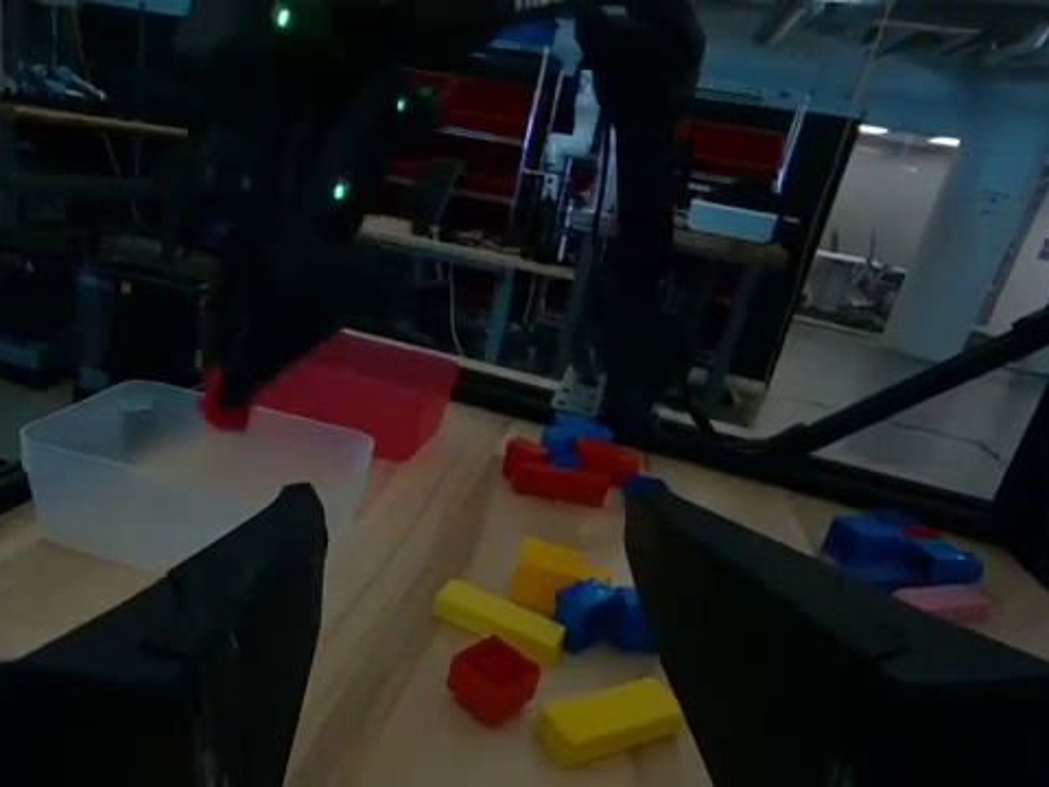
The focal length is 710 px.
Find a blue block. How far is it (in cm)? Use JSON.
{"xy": [586, 602], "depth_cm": 39.9}
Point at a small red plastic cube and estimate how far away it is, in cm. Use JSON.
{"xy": [228, 418], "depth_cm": 40.6}
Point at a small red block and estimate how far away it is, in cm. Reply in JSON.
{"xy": [525, 451], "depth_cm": 60.3}
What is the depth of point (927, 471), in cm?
80.0
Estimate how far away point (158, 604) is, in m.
0.067
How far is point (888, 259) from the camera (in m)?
3.757
